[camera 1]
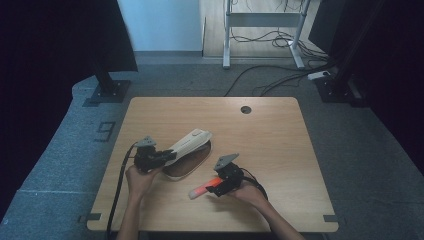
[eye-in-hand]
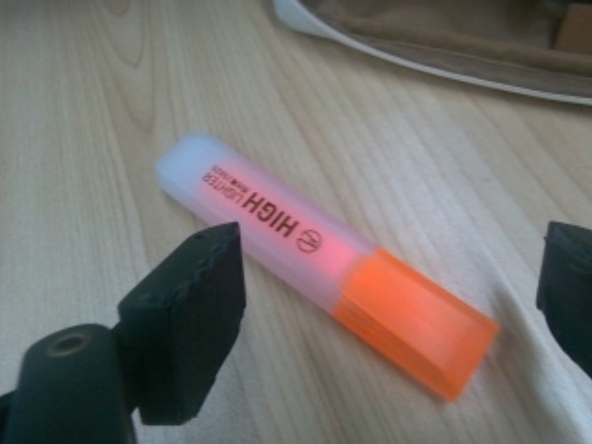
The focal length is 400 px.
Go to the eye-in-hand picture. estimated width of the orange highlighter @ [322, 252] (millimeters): 24
